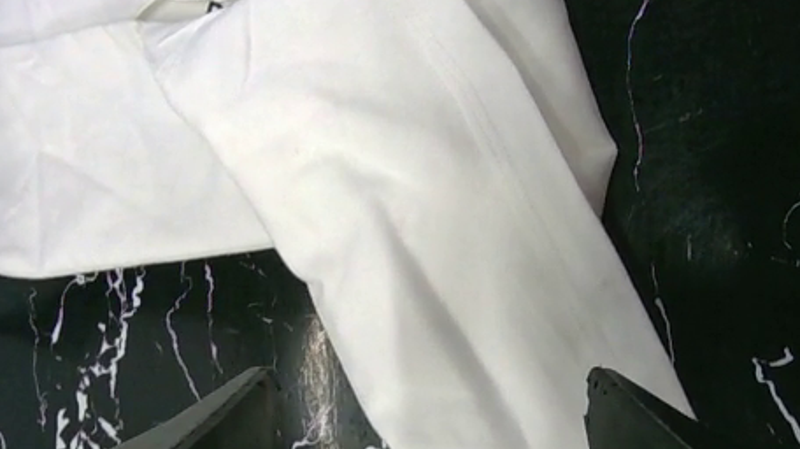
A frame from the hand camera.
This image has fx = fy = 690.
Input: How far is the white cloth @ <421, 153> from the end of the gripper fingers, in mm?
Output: 82 mm
